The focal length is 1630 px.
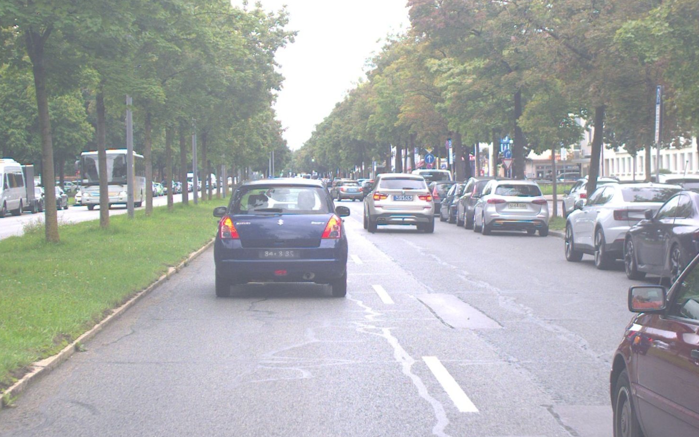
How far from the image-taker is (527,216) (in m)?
44.2

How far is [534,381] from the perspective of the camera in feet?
40.8

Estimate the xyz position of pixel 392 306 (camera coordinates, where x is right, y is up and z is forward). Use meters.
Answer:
(0.50, -1.03, 19.18)

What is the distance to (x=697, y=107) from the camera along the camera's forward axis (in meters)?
30.8

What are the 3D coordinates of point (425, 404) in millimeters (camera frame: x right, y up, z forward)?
(521, -1262, 11173)

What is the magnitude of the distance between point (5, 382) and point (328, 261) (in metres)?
8.98

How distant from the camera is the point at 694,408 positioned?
6754 mm

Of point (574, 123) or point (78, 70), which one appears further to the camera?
point (574, 123)

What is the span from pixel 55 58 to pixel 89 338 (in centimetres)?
1557

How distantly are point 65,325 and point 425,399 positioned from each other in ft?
13.5

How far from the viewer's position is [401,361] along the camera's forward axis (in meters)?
13.6

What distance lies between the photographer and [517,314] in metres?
18.3

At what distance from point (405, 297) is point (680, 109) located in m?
17.9

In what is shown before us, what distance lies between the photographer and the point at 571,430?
10027 millimetres

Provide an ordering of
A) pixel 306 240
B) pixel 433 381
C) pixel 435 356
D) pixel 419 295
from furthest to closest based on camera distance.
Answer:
1. pixel 419 295
2. pixel 306 240
3. pixel 435 356
4. pixel 433 381

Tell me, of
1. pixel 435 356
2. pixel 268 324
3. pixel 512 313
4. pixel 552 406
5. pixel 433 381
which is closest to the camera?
pixel 552 406

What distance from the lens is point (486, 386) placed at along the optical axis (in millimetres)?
11897

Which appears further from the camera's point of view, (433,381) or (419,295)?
(419,295)

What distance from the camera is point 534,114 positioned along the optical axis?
58.5m

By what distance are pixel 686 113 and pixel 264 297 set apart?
13034 millimetres

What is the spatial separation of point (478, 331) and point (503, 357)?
244cm

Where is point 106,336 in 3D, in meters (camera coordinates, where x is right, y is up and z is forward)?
(-2.27, -1.09, 15.17)

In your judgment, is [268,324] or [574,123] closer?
[268,324]
